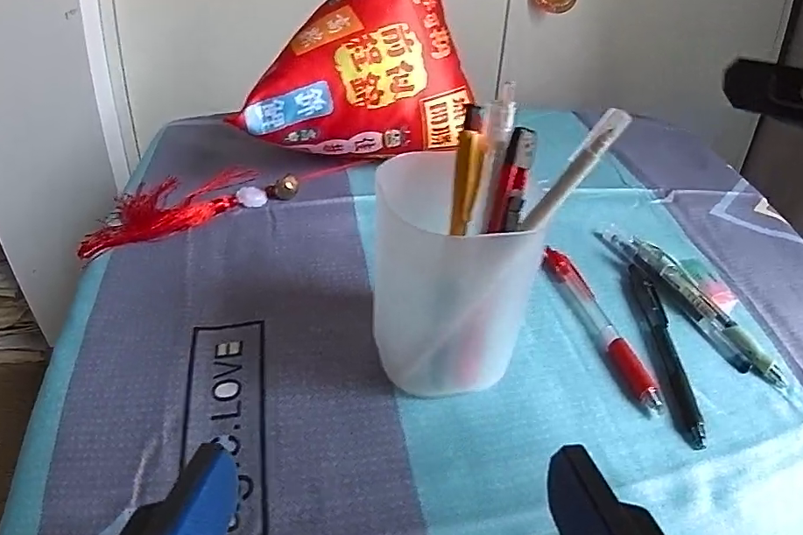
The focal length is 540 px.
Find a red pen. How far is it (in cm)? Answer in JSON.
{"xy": [559, 266], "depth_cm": 32.5}
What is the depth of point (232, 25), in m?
0.592
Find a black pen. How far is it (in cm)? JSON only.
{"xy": [647, 301], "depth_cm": 30.7}
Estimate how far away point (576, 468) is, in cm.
10.1
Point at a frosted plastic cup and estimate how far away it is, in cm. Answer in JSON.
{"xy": [447, 298], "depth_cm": 21.1}
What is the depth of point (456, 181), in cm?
23.4
